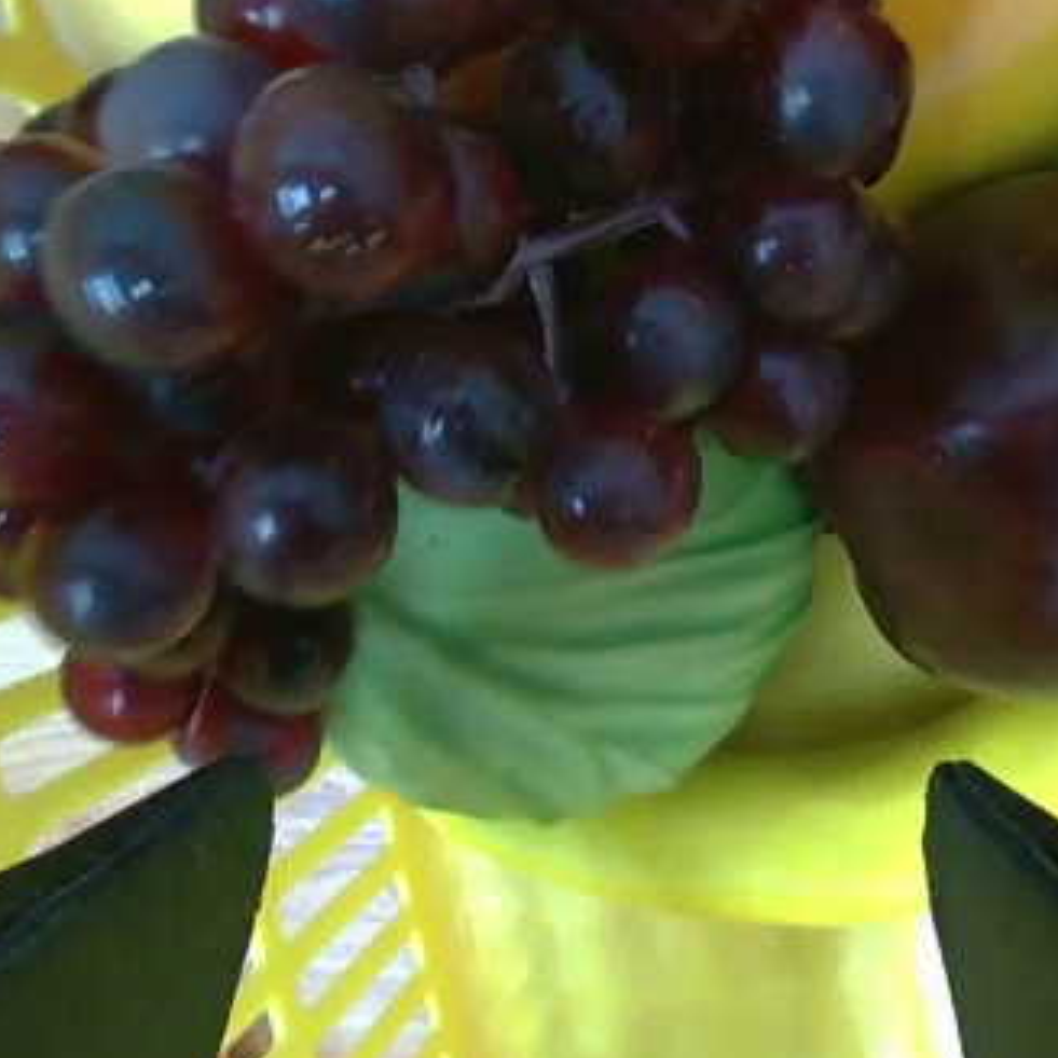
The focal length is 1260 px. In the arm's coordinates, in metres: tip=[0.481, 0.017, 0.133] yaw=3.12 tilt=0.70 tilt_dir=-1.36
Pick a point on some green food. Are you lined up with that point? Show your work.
Green food: at (522, 684)
Spot straight below the gripper: (651, 717)
Error right in the image ≈ -0.016 m
Error up in the image ≈ 0.006 m
Image right, in the arm's axes = (cos(yaw), sin(yaw)) = (cos(3.12), sin(3.12)) = (-1.000, 0.022)
Image up, in the arm's axes = (-sin(yaw), cos(yaw)) = (-0.022, -1.000)
Move = error right × image right + error up × image up = -0.016 × (-1.000, 0.022) + 0.006 × (-0.022, -1.000) = (0.016, -0.006) m
Goal = tip + move = (0.481, 0.017) + (0.016, -0.006) = (0.497, 0.011) m
Distance to move = √(0.016² + (-0.006)²) = 0.017 m
Lined up (within 0.02 m)? 0.017 < 0.02, so yes
